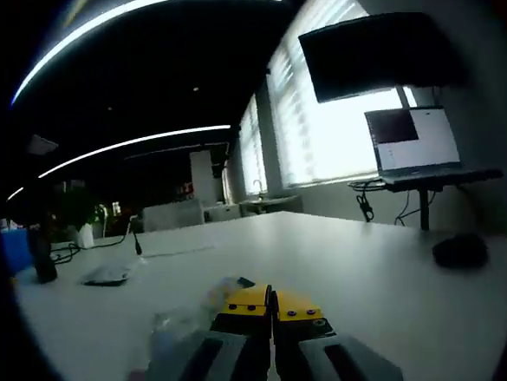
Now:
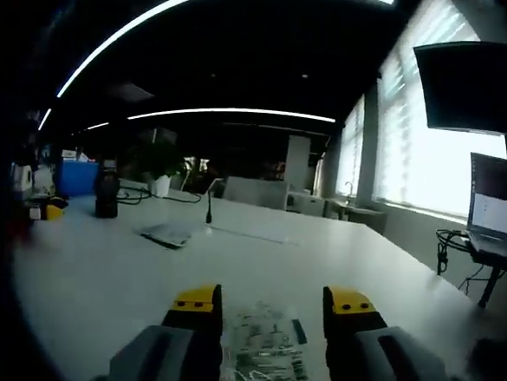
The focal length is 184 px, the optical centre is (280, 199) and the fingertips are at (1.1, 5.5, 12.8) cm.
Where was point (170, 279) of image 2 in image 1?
[127, 312]
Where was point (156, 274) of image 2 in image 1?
[113, 312]
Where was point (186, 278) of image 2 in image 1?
[140, 305]
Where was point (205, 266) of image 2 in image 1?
[152, 289]
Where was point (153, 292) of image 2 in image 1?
[119, 328]
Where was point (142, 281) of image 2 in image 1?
[105, 323]
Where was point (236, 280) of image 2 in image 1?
[186, 290]
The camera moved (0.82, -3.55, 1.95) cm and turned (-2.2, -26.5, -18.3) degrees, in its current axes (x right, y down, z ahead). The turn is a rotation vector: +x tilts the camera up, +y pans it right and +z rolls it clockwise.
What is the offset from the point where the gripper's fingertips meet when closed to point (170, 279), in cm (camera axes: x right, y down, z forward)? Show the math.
In image 1: (127, 312)
Lens distortion: too large to triangulate
Depth ~ 22.3 cm
Right of the camera ~ -16.7 cm
Down from the camera ~ 12.1 cm
Offset = (right, down, depth) - fingertips = (-16.7, 12.1, 22.3) - (1.1, 5.5, 12.8) = (-17.8, 6.6, 9.5) cm
Is that point where the fingertips would close? no
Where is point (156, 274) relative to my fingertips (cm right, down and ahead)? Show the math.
In image 1: (113, 312)
Lens distortion: too large to triangulate
Depth ~ 22.2 cm
Right of the camera ~ -19.4 cm
Down from the camera ~ 11.7 cm
Offset = (right, down, depth) - fingertips = (-19.4, 11.7, 22.2) - (1.1, 5.5, 12.8) = (-20.5, 6.2, 9.4) cm
Is that point where the fingertips would close? no
